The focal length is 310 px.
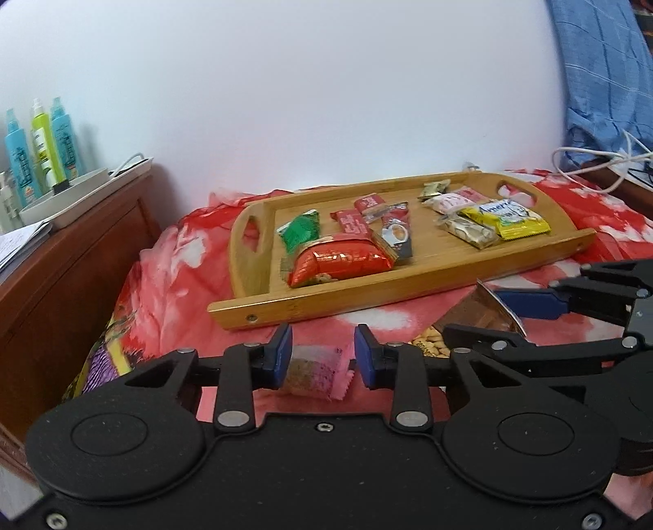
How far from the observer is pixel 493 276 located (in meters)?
0.249

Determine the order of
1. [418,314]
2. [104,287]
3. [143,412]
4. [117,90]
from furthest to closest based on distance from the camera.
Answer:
[117,90] → [104,287] → [418,314] → [143,412]

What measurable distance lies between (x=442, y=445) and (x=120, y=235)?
49.4cm

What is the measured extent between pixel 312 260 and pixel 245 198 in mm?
356

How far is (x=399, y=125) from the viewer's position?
0.590 m

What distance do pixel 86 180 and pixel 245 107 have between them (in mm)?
344

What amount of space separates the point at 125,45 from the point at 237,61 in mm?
279

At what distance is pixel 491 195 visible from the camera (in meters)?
0.403

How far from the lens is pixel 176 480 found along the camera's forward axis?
39mm

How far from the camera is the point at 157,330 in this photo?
25.5cm

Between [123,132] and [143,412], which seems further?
[123,132]

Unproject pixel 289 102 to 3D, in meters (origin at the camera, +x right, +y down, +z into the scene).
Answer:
(-0.067, -0.304, 0.556)

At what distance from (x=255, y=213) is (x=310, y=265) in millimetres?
185

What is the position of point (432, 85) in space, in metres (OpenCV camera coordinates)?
(0.232, -0.360, 0.550)

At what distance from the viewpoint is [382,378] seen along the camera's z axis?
0.100 m

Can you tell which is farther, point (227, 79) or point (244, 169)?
point (244, 169)

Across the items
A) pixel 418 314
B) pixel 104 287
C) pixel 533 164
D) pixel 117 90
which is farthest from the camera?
pixel 533 164

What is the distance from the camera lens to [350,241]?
25.3cm

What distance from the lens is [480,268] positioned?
242 millimetres

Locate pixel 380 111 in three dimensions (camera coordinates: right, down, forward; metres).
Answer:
(0.118, -0.297, 0.574)

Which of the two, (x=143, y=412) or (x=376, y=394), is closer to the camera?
(x=143, y=412)

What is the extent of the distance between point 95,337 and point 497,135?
86.0 centimetres

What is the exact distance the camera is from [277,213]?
45.3 cm
